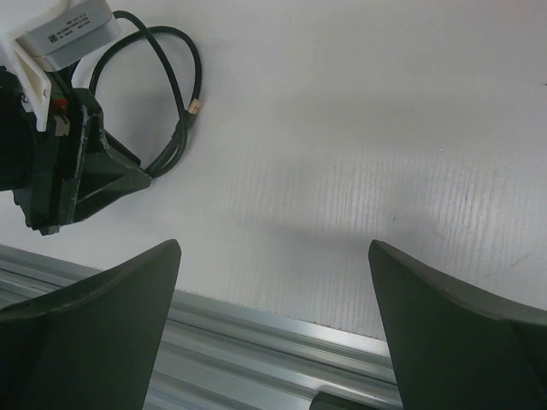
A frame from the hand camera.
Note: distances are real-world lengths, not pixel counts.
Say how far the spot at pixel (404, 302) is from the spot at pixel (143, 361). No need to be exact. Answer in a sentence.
The spot at pixel (143, 361) lies at a distance from the spot at pixel (404, 302) of about 0.09 meters.
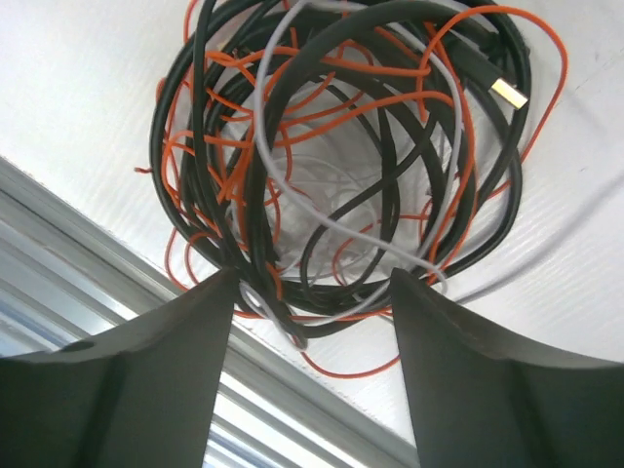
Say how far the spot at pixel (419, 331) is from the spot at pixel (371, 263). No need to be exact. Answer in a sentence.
The spot at pixel (371, 263) lies at a distance from the spot at pixel (419, 331) of about 0.09 meters.
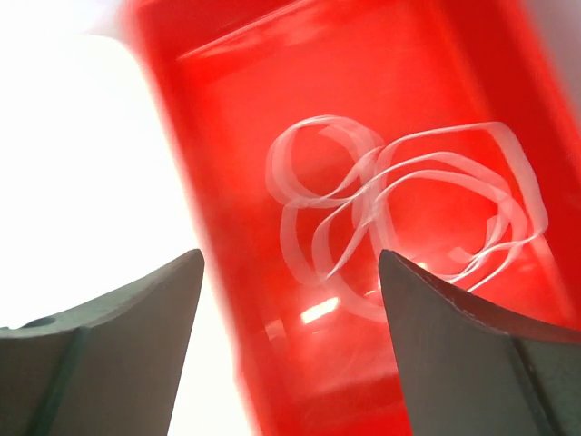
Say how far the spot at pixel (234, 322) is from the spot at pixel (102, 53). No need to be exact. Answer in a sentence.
The spot at pixel (102, 53) lies at a distance from the spot at pixel (234, 322) of about 0.27 meters.
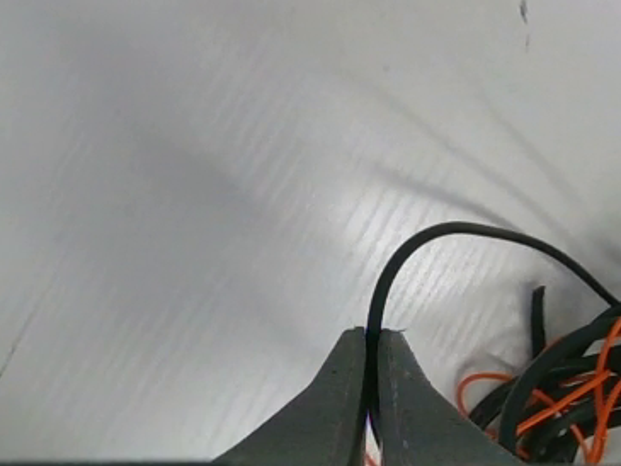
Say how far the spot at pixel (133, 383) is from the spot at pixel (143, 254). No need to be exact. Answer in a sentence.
The spot at pixel (143, 254) lies at a distance from the spot at pixel (133, 383) of about 0.04 meters.
